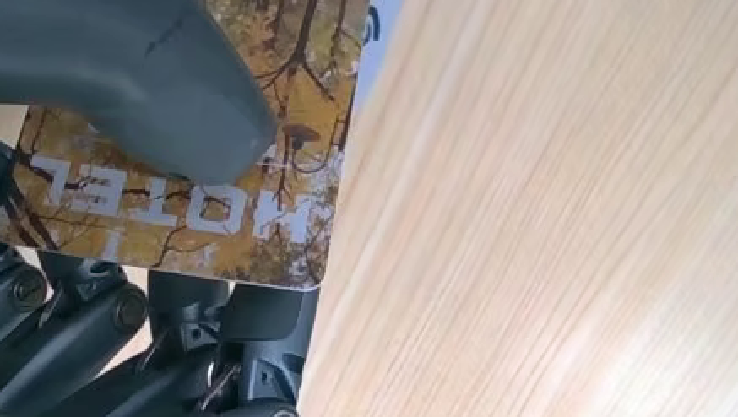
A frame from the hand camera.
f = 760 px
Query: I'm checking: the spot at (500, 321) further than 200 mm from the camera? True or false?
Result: true
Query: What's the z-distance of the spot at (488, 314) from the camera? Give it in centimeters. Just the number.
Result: 31.6
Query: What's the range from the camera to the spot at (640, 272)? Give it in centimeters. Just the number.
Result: 34.5
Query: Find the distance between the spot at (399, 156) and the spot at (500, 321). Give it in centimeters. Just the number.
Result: 9.6
